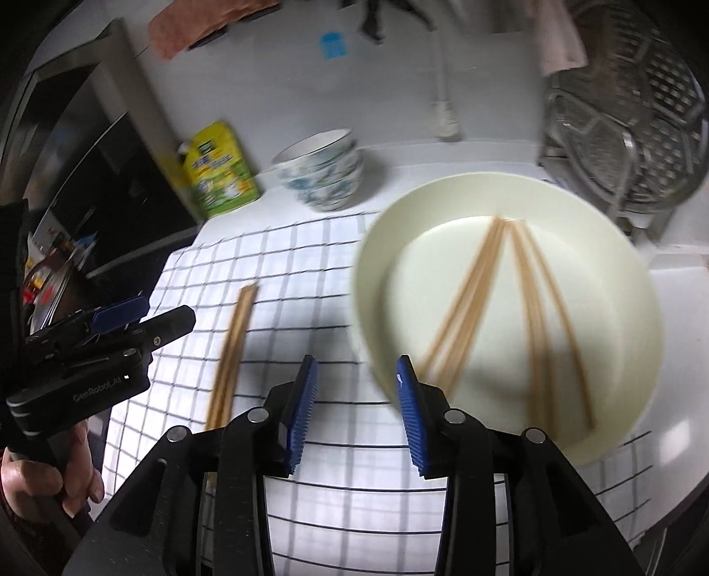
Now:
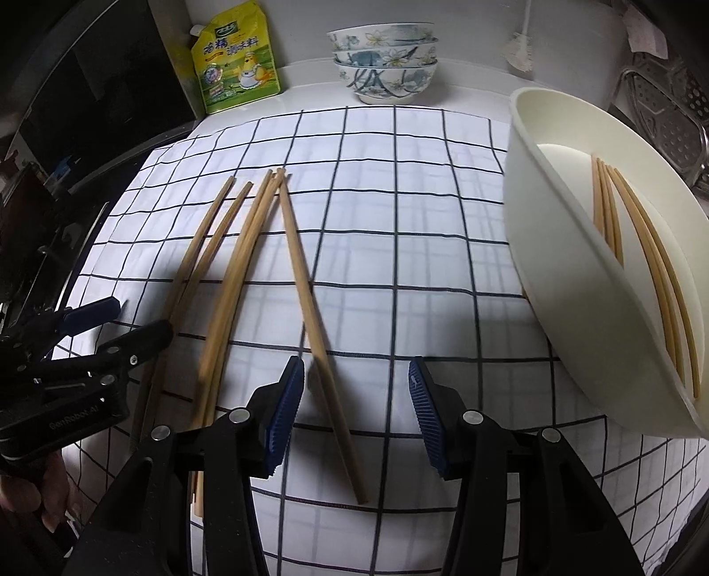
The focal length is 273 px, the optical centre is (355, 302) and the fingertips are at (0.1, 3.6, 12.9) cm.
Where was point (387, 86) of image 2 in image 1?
[321, 200]
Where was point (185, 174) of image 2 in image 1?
[196, 281]
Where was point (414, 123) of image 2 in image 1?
[340, 231]
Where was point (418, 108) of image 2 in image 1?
[343, 216]
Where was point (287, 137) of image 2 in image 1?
[257, 254]
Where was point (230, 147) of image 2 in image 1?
[223, 260]
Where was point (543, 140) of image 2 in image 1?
[447, 219]
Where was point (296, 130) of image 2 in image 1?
[262, 248]
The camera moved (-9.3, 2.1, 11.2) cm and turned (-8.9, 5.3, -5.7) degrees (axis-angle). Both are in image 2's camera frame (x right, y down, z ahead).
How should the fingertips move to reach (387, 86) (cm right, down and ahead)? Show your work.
Same point in image 1: (321, 200)
Lens distortion: too large to triangulate
Depth by eye ≈ 21.1 cm
Right of the camera ≈ 3.2 cm
Down from the camera ≈ -21.9 cm
Offset = (right, down, depth) − fingertips = (3.2, -21.9, 21.1) − (0.1, 3.6, 12.9) = (3.1, -25.5, 8.2) cm
Is that point where the fingertips would close? no
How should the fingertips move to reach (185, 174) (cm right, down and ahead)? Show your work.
Same point in image 1: (196, 281)
Lens distortion: too large to triangulate
Depth by eye ≈ 22.0 cm
Right of the camera ≈ -17.6 cm
Down from the camera ≈ -13.2 cm
Offset = (right, down, depth) − fingertips = (-17.6, -13.2, 22.0) − (0.1, 3.6, 12.9) = (-17.7, -16.8, 9.1) cm
Is that point where the fingertips would close? no
